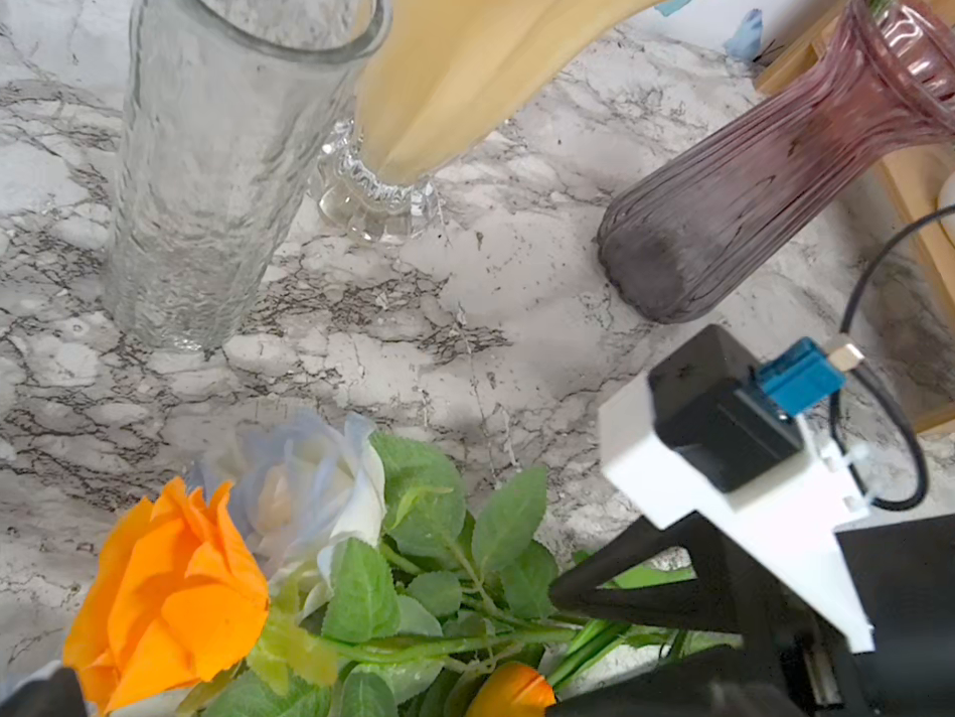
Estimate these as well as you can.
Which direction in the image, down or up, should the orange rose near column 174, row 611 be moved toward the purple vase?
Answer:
up
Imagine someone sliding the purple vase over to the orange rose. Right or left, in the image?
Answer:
left
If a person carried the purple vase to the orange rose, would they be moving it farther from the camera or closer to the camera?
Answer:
closer
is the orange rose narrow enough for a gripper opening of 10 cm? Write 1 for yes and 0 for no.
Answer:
1
